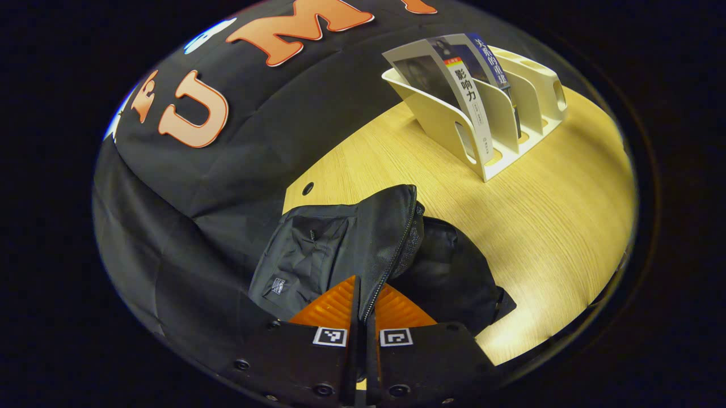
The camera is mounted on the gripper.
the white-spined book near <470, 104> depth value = 16.6 centimeters.
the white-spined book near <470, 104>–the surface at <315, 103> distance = 49.6 centimeters.
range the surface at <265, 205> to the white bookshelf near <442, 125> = 84.7 centimeters.
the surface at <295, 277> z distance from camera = 30.1 centimeters.
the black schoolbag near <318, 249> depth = 31.8 centimeters.
